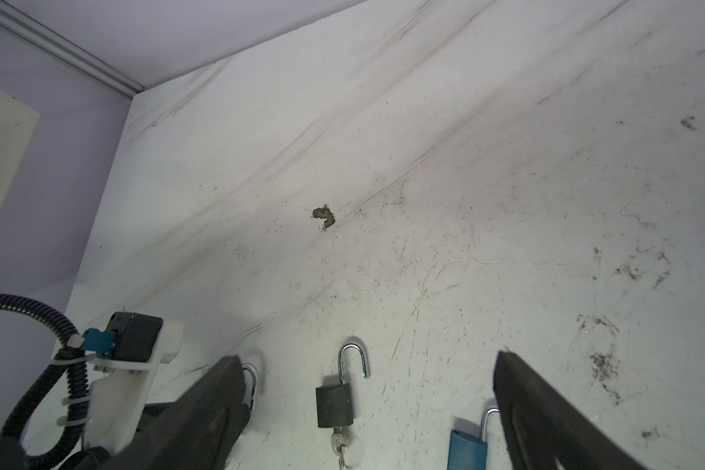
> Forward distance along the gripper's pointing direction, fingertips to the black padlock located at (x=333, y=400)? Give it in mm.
Something like 88 mm.
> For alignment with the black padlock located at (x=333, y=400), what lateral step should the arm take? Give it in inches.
About 1.0 in to the left, I think.
